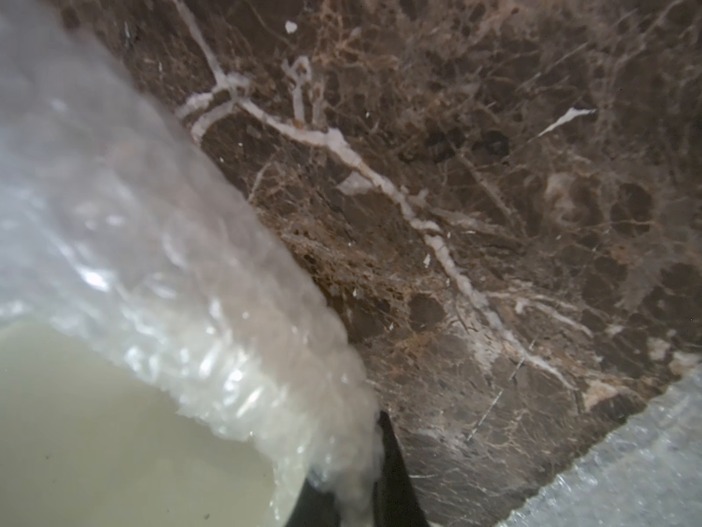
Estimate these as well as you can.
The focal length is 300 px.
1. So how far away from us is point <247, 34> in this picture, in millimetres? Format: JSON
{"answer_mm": 107}
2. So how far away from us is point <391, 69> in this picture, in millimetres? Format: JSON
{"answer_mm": 105}
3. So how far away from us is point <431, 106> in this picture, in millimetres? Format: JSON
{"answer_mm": 107}
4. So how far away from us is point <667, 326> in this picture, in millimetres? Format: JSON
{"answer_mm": 118}
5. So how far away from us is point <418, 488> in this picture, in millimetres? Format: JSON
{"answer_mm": 157}
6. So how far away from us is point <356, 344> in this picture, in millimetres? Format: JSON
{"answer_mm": 137}
